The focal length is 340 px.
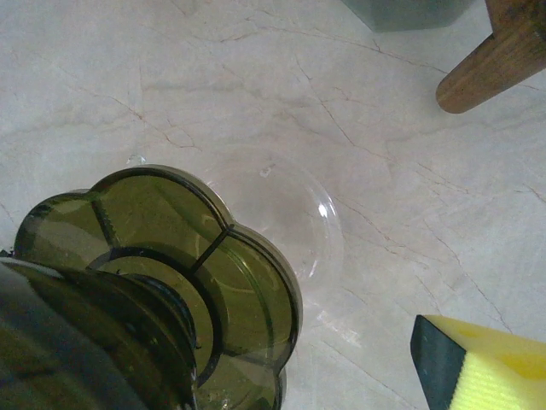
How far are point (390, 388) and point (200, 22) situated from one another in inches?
9.91

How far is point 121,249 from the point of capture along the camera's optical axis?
0.323 feet

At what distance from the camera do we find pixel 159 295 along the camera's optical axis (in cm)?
8.8

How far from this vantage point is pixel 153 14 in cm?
20.1

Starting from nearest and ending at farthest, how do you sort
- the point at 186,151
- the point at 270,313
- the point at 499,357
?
the point at 499,357 → the point at 270,313 → the point at 186,151

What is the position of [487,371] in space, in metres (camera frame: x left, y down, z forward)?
(-0.041, 0.031, 0.063)

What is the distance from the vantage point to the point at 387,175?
18.9 centimetres

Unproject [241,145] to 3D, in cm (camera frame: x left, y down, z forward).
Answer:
(1.7, -3.7, 20.3)

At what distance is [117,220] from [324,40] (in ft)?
0.49

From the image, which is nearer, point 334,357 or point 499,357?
point 499,357

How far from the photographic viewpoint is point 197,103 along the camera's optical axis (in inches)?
8.05

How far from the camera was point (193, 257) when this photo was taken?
94 millimetres

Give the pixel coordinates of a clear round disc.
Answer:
[299,221]

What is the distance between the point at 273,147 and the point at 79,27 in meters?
0.15

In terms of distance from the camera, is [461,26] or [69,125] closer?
[461,26]

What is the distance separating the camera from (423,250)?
19.1 centimetres

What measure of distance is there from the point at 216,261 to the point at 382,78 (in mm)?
144

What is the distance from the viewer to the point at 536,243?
0.585ft
